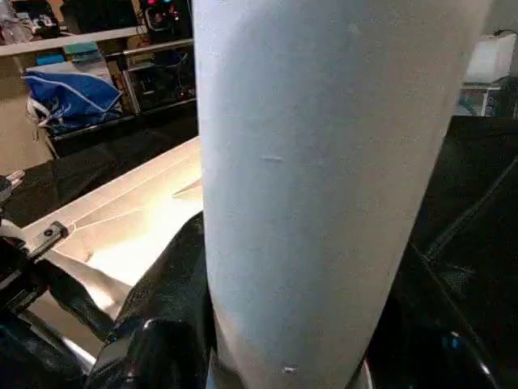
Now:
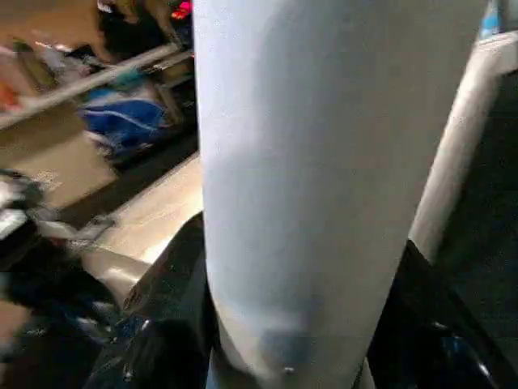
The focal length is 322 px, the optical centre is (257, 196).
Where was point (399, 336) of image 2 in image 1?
on the gripper
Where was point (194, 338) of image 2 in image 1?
on the gripper
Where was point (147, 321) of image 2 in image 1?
on the gripper
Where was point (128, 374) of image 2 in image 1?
on the gripper
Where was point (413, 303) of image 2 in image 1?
on the gripper
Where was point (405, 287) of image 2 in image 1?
on the gripper
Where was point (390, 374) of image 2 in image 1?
on the gripper
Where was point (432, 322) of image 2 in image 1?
on the gripper
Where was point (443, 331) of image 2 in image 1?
on the gripper
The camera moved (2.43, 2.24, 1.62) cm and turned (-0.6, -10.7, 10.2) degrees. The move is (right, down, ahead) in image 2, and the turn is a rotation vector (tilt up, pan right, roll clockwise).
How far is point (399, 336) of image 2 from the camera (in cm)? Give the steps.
Same point in image 1: it moves with the camera, so can't triangulate
Estimated depth ≈ 6.7 cm
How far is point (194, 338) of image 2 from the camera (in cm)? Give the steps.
Same point in image 1: it moves with the camera, so can't triangulate
Estimated depth ≈ 6.3 cm
